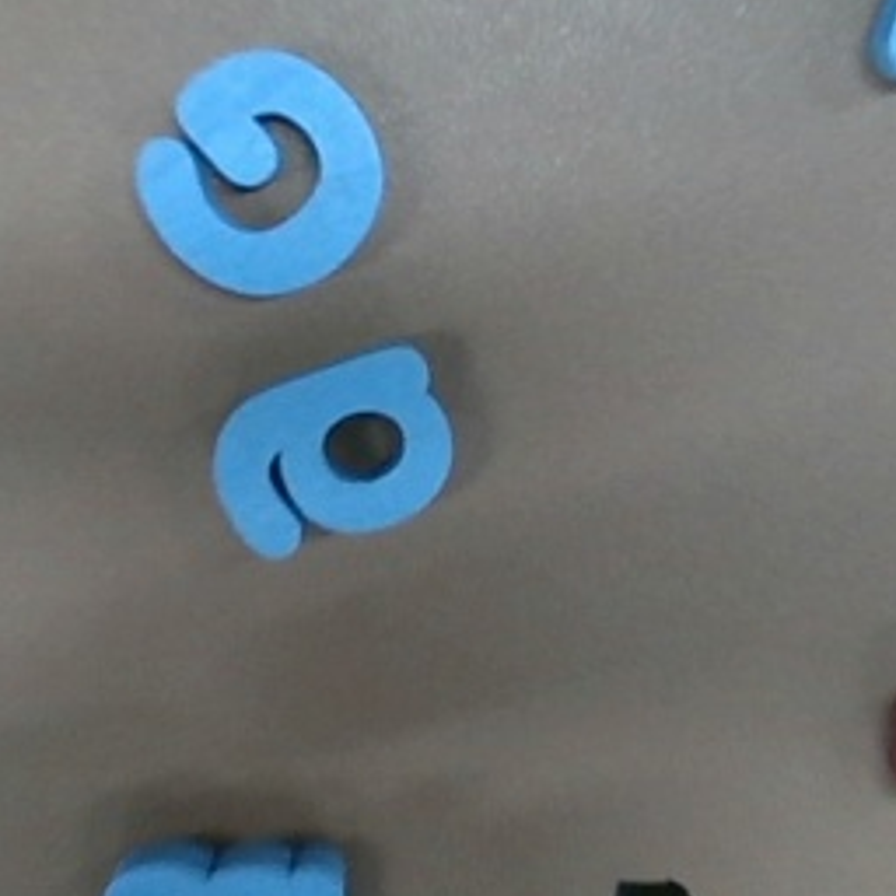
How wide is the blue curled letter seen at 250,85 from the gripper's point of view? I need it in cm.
3.1 cm.

